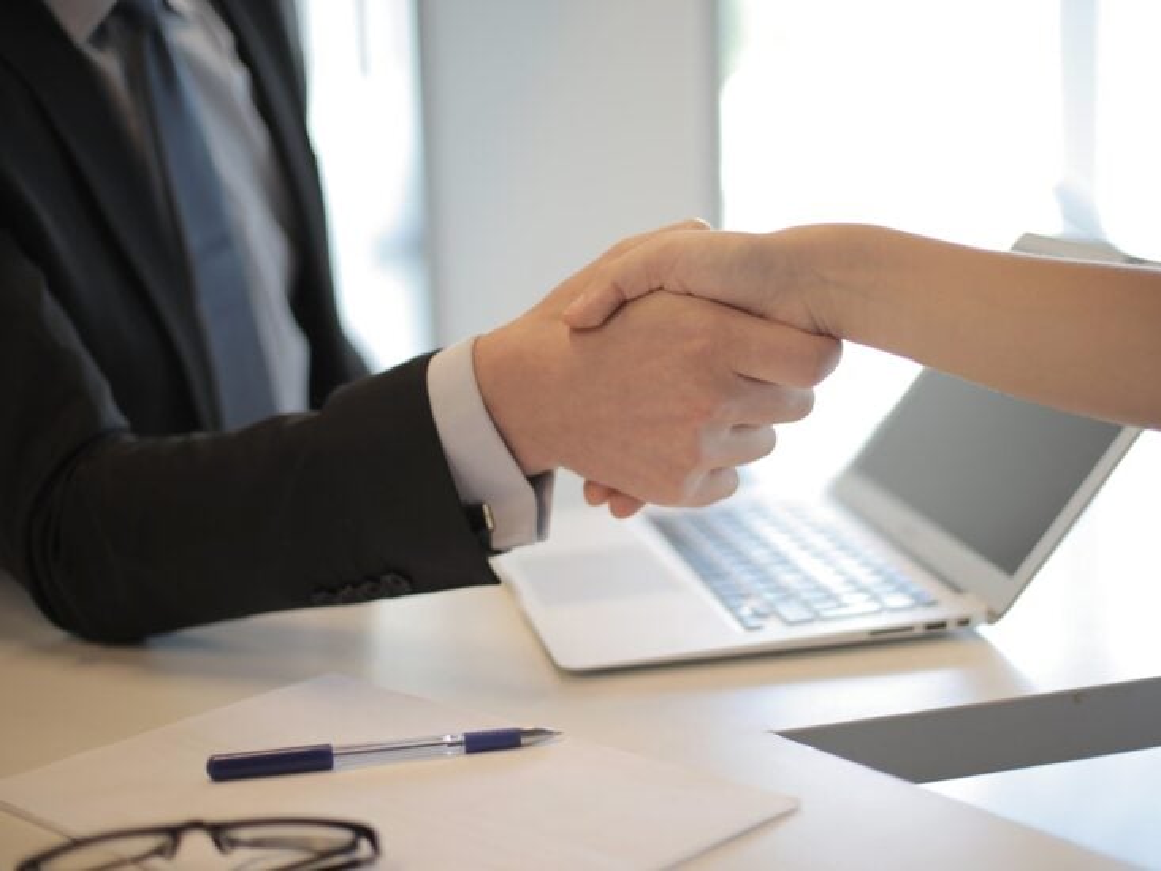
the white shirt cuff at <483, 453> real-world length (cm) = 9.2
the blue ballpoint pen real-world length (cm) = 13.1
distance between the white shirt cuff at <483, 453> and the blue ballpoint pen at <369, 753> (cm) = 18.4
